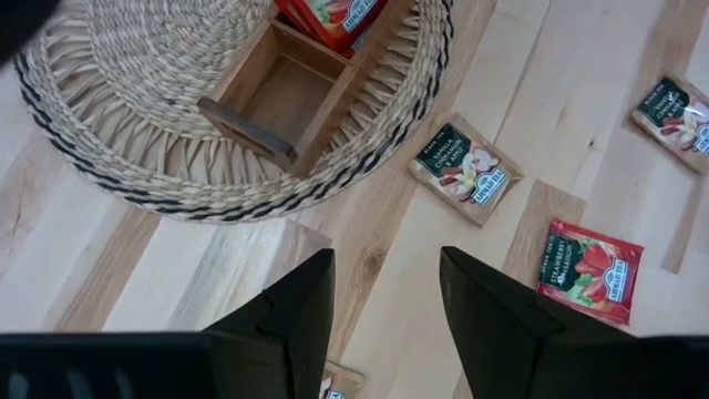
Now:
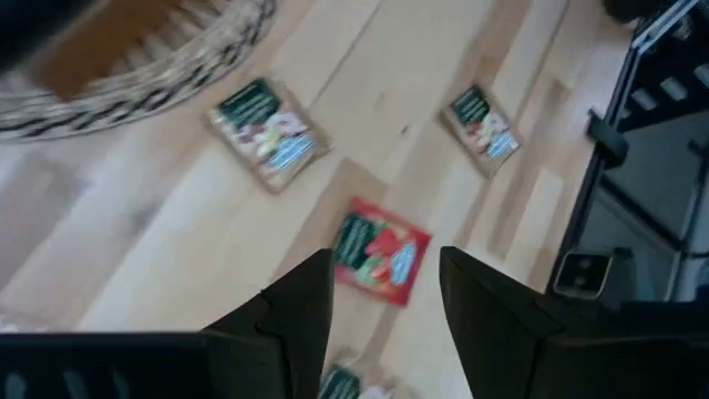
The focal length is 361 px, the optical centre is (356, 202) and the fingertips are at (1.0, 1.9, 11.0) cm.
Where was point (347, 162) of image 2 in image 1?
[539, 186]
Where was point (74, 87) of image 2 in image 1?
[311, 164]
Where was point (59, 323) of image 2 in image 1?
[330, 358]
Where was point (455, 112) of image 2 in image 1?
[646, 112]
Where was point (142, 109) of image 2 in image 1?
[360, 172]
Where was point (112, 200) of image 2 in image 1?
[350, 250]
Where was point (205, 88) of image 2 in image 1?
[403, 143]
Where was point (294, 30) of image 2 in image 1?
[467, 72]
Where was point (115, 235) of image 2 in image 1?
[357, 279]
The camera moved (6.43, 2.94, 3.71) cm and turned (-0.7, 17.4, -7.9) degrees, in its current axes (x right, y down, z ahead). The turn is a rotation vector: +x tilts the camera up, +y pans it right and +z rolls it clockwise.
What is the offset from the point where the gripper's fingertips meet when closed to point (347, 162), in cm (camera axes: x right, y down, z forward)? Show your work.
Same point in image 1: (539, 186)
Lens distortion: small
Without the rotation = (539, 186) rotated by (0.7, -17.4, 7.9) degrees = (417, 199)
Shift in x = 417 − 347 = 70 px
Pixels from centre = 417 − 356 = 61 px
Depth = (focal length × move right − pixels from centre × move ahead) ÷ shift = (361 × 6.43 − 61 × 3.71) ÷ 70 = (2321.23 − 226.31) ÷ 70 = 2094.92 ÷ 70 = 29.9 cm
Right of the camera = (x − centre x) × depth ÷ focal length = (347 − 356) × 29.9 ÷ 361 = -0.7 cm
Down from the camera = (y − centre y) × depth ÷ focal length = (162 − 202) × 29.9 ÷ 361 = -3.3 cm
From the fingertips = (right, down, depth) − fingertips = (-0.7, -3.3, 29.9) − (1.0, 1.9, 11.0) = (-1.7, -5.2, 18.9) cm
If I closed now, would that point be between the fingertips? no
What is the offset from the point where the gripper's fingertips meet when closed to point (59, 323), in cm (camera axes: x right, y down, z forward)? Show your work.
Same point in image 1: (330, 358)
Lens distortion: small
Without the rotation = (330, 358) rotated by (0.7, -17.4, 7.9) degrees = (191, 352)
Shift in x = 191 − 59 = 132 px
Pixels from centre = 191 − 356 = -165 px
Depth = (focal length × move right − pixels from centre × move ahead) ÷ shift = (361 × 6.43 − (-165) × 3.71) ÷ 132 = (2321.23 − (-612.15)) ÷ 132 = 2933.38 ÷ 132 = 22.2 cm
Right of the camera ≈ -18.6 cm
Down from the camera ≈ 7.5 cm
From the fingertips = (right, down, depth) − fingertips = (-18.6, 7.5, 22.2) − (1.0, 1.9, 11.0) = (-19.6, 5.6, 11.2) cm
If I closed now, would that point be between the fingertips? no
